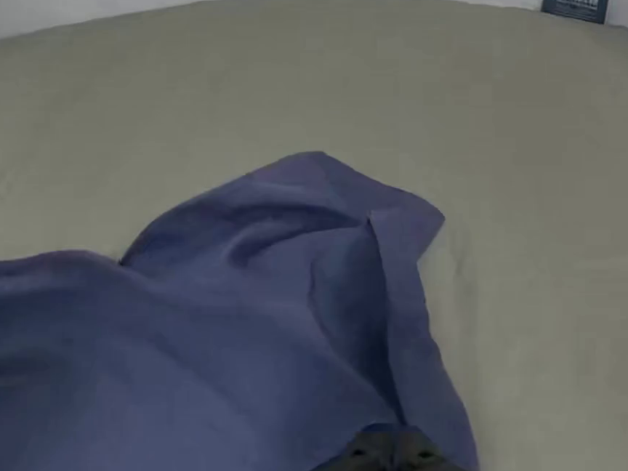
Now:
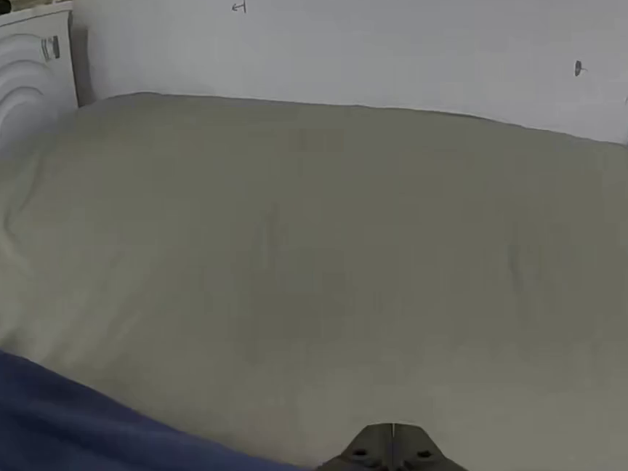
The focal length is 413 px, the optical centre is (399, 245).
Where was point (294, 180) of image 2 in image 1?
[61, 113]
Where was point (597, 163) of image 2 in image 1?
[479, 30]
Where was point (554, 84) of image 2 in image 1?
out of view
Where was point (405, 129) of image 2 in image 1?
[236, 17]
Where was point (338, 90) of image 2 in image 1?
out of view
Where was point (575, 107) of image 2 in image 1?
out of view
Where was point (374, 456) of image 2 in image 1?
on the gripper
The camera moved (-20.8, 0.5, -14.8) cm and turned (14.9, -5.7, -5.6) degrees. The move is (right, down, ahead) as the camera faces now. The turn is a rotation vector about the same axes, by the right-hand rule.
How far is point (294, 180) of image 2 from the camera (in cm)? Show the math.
In image 1: (61, 113)
Lens distortion: too large to triangulate
Depth by eye ≈ 61.0 cm
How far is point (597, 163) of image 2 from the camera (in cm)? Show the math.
In image 1: (479, 30)
Lens distortion: too large to triangulate
Depth by eye ≈ 83.6 cm
